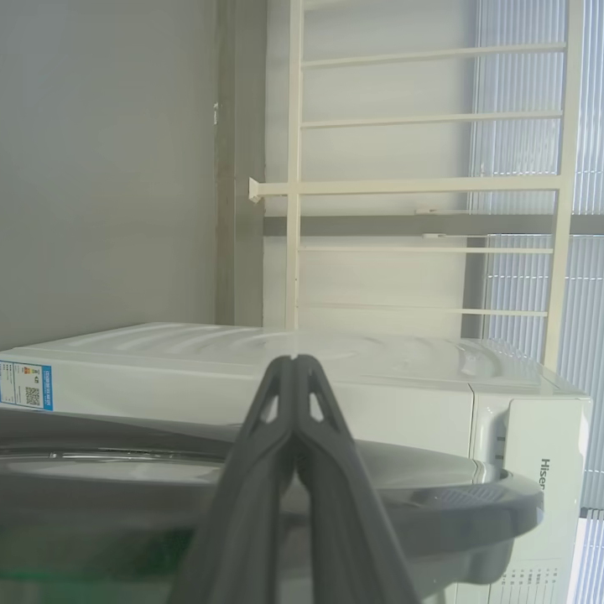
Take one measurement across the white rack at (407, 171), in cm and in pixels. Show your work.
True size ≈ 70.9 cm
Opposite edges: (288, 162), (572, 185)
Size in the image = sqrt((572 - 288)^2 + (185 - 162)^2) = 285 px
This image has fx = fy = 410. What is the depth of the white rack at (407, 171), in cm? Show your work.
Distance = focal length * true size / size in the image = 410 * 70.9 / 285 = 102.0 cm
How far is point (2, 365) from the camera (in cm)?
59.3
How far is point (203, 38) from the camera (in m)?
1.058
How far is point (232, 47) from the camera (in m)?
1.068
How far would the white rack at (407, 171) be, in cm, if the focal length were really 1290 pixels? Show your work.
Distance = focal length * true size / size in the image = 1290 * 70.9 / 285 = 320.9 cm
